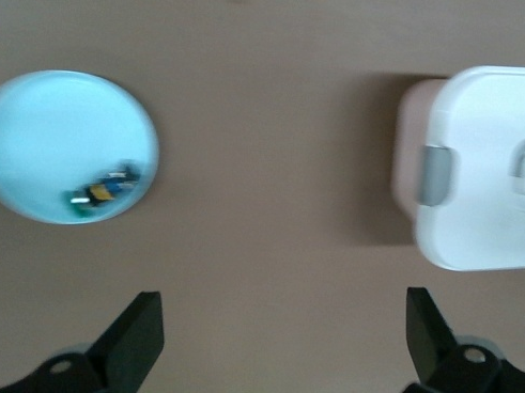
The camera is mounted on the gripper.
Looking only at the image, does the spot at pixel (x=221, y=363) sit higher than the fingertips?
no
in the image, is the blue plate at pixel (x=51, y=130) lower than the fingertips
no
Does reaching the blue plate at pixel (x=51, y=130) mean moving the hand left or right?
left
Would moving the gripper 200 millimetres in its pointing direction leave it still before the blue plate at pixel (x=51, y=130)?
yes
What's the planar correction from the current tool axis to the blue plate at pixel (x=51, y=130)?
298 millimetres to the left, 46 millimetres up
